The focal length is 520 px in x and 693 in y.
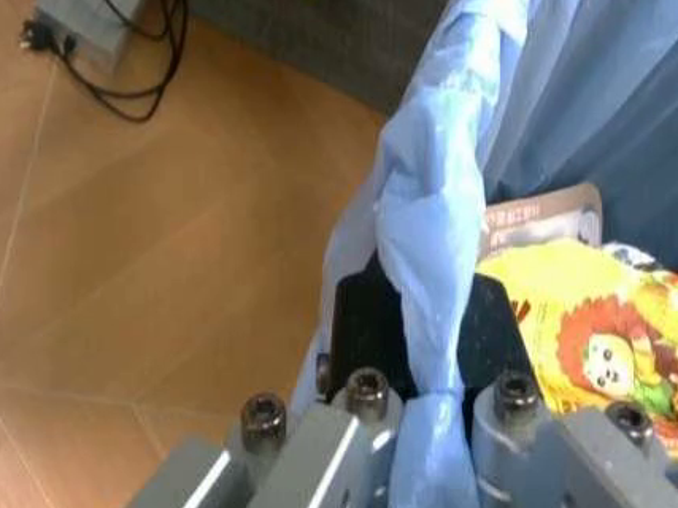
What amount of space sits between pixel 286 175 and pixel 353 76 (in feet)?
0.84

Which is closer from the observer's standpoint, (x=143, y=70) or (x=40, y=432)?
(x=40, y=432)

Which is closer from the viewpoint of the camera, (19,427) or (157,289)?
(19,427)

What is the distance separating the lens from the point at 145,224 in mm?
880

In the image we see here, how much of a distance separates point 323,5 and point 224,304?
0.52 m

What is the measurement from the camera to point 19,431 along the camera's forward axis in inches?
28.18

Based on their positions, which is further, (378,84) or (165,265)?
(378,84)

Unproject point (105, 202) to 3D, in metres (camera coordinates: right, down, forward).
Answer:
(-0.378, -0.063, 0.860)

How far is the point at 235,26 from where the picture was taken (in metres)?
1.07

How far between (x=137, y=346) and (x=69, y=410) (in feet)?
0.37

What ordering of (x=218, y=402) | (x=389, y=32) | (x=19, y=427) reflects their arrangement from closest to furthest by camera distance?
(x=19, y=427) → (x=218, y=402) → (x=389, y=32)

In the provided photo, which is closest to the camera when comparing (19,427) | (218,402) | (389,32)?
(19,427)

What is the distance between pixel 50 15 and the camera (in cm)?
87.7

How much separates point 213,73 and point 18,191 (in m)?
0.38

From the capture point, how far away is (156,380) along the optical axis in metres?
0.81

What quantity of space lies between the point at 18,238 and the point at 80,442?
245 mm

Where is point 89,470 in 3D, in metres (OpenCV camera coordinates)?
(-0.348, 0.228, 0.737)

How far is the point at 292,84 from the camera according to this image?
111.8 cm

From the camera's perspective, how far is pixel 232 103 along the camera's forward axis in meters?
1.03

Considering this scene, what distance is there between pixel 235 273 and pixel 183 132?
222mm

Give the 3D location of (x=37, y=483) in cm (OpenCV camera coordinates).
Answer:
(-40.2, 23.0, 70.6)

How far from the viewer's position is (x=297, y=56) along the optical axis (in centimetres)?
112.1

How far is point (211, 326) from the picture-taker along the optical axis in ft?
2.89
